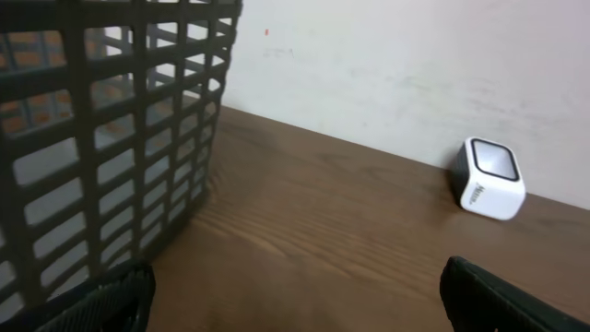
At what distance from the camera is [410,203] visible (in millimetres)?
471

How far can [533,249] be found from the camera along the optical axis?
43.2 cm

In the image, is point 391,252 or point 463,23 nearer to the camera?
point 391,252

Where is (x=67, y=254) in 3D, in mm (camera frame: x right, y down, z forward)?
(-125, 48, 161)

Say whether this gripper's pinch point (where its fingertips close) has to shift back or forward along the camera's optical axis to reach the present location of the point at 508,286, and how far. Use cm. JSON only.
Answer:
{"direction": "back", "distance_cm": 2.3}

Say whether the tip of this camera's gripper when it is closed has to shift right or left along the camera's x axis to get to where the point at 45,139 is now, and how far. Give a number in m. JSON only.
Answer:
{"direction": "left", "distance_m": 0.101}

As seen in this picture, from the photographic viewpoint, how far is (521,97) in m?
0.521

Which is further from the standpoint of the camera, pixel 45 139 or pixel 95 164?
pixel 95 164

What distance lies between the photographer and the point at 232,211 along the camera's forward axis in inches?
14.58

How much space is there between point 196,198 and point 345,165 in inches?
11.41

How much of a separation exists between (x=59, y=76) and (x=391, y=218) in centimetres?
40.1

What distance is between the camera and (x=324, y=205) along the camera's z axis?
0.420 meters

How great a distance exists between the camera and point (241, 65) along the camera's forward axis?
61.4cm

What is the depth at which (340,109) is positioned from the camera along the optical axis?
60.6 cm

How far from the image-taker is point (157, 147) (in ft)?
0.658

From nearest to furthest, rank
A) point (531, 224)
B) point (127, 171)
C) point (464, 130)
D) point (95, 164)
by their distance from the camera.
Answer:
point (95, 164) < point (127, 171) < point (531, 224) < point (464, 130)

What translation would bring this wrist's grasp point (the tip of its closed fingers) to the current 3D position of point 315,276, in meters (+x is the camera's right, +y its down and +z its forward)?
(0.020, 0.081, 0.218)

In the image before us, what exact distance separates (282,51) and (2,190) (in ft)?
1.743

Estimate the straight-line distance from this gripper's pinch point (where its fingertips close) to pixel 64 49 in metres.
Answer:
0.119

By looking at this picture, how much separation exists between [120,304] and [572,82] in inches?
26.75

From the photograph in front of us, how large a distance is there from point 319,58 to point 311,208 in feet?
1.023

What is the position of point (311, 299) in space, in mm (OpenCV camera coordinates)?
(13, 128, 288)

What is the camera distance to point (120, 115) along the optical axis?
15.5cm

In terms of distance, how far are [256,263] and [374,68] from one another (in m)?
0.418

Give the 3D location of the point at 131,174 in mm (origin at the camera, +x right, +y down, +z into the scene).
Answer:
(-103, 5, 185)

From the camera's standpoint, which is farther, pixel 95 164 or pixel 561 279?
pixel 561 279

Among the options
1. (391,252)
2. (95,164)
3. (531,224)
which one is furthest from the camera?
(531,224)
